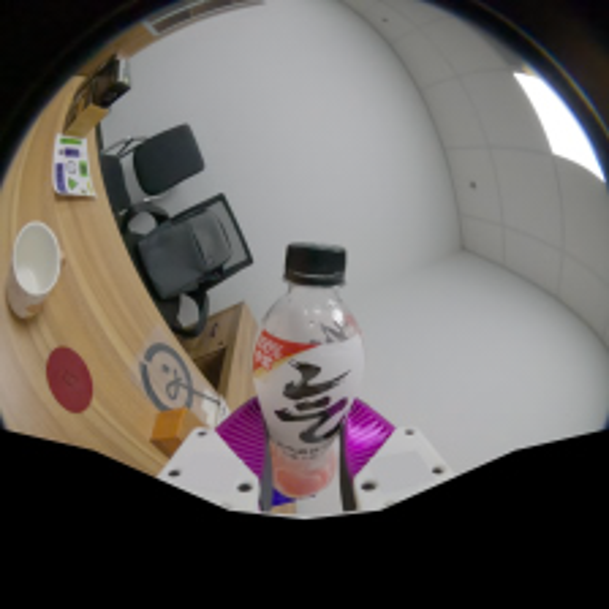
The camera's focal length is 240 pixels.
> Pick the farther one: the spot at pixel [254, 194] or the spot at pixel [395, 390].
The spot at pixel [254, 194], it's more distant.
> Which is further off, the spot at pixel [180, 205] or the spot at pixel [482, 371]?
The spot at pixel [180, 205], by depth.
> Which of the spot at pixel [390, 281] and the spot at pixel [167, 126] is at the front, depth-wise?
The spot at pixel [167, 126].
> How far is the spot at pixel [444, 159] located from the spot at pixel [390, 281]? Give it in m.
They're about 1.20 m apart.
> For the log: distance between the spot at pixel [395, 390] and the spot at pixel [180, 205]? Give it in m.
Around 1.62 m.
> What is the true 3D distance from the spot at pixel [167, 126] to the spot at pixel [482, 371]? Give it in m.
~2.30 m
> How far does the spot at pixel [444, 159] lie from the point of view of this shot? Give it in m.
The camera is 1.45 m from the spot at pixel [444, 159].
